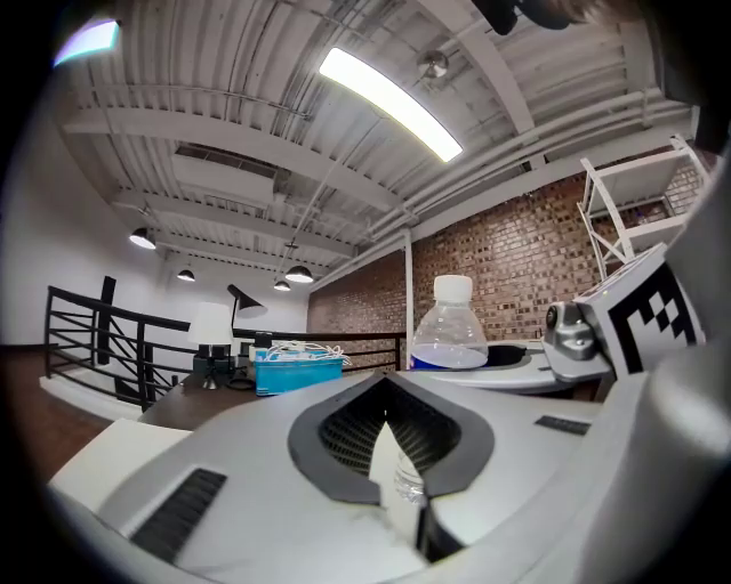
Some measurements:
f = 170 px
(1) From the camera, how far is the point at 290,216 (feet)? Digits only.
Solution: 8.8
(2) Is the point at 408,192 nearer than 5 feet to the camera or not?
Solution: No
(3) Does the camera see the point at 470,208 from a shorter distance than the point at 318,358?
Solution: No
(4) What's the distance to the point at 259,188 from the camera position (feet)? Digits only.
Solution: 5.5
(5) Say the depth of the point at 354,258. Report lengths in feet. Digits only.
Solution: 11.4
(6) Depth estimate for the point at 368,307, please. Report lengths in feet. Digits only.
Solution: 10.2
(7) Let me check the distance from the point at 259,188 to the point at 470,208. Report lengths in feet. Digits only.
Solution: 8.4
(8) How far are the point at 290,216 and the point at 318,358 from each other (feet)? Digits only.
Solution: 9.1
